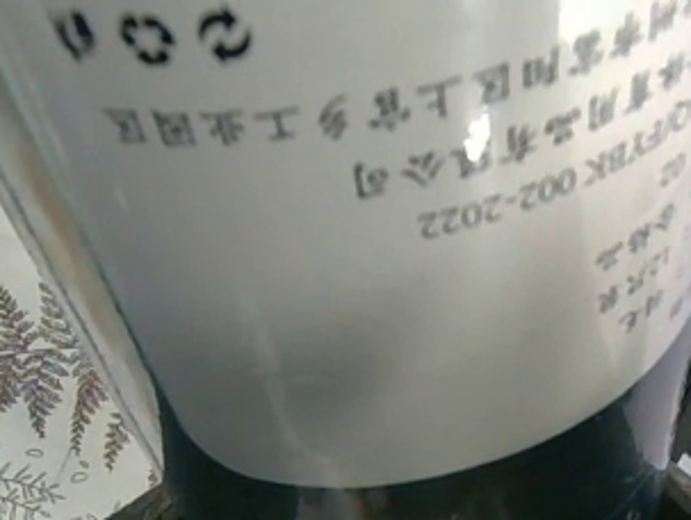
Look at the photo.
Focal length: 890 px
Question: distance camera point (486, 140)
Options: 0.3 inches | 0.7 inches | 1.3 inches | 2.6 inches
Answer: 2.6 inches

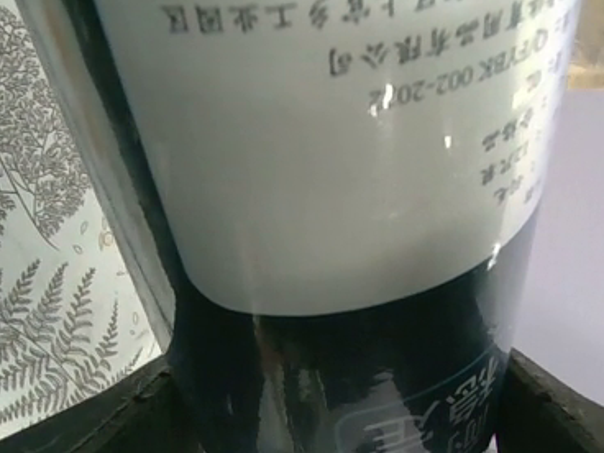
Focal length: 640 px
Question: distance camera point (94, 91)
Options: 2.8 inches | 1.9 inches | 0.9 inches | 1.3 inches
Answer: 2.8 inches

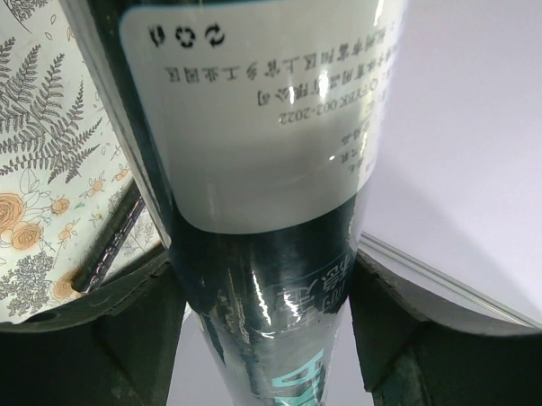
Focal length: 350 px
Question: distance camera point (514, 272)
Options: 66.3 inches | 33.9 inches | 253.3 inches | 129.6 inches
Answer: 33.9 inches

